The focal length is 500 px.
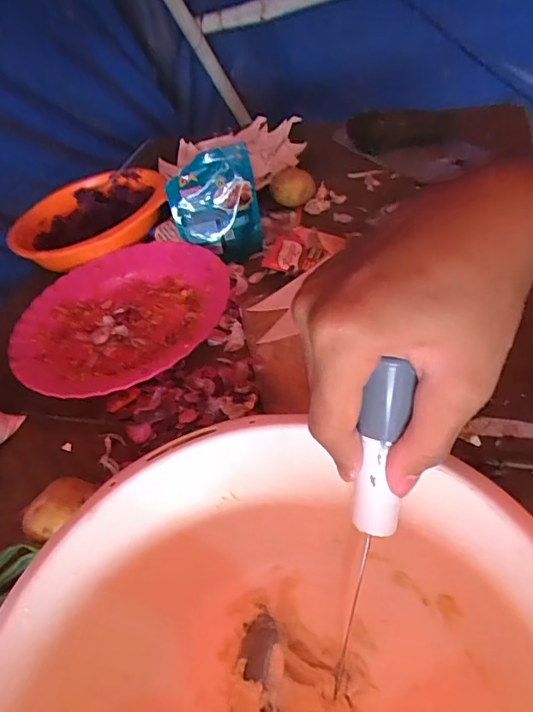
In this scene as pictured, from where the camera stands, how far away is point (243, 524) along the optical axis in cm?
29.4

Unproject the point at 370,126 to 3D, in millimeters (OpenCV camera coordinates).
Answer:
(141, -311, 680)

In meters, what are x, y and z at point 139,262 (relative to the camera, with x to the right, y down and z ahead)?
(-0.143, -0.105, 0.564)

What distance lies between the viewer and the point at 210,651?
0.286 meters

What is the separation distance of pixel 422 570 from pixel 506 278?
16.7 centimetres

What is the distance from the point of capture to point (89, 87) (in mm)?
1020

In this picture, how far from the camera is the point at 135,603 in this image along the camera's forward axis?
0.282 m

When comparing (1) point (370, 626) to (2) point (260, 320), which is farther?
(2) point (260, 320)

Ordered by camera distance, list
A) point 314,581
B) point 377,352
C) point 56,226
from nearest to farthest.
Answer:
1. point 377,352
2. point 314,581
3. point 56,226

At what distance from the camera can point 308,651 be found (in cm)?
27.1

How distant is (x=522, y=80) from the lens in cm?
131.2

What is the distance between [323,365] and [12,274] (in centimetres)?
82.5

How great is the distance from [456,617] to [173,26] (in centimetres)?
132.3

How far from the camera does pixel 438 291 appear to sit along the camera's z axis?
0.565ft

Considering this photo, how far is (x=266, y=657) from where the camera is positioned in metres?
0.246

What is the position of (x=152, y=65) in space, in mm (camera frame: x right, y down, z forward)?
(-284, -721, 1246)

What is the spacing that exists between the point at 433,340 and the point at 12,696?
0.744 ft

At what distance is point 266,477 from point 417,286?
15.0cm

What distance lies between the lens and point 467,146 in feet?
2.110

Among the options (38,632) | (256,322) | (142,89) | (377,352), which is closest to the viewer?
(377,352)

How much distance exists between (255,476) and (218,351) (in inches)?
7.96

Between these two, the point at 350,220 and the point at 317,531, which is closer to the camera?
the point at 317,531

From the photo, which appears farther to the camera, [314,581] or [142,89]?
[142,89]
